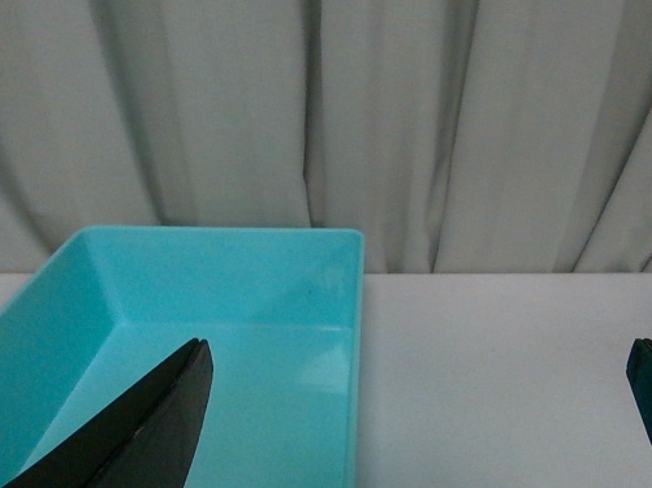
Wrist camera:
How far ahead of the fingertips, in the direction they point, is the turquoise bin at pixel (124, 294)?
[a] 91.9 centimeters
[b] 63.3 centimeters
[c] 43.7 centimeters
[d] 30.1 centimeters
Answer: d
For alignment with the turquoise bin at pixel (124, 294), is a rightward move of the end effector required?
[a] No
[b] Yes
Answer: a
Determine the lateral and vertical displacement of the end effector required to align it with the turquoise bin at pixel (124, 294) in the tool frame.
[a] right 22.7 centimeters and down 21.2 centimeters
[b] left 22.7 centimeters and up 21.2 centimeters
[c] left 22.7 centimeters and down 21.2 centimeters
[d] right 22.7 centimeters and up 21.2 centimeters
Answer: c
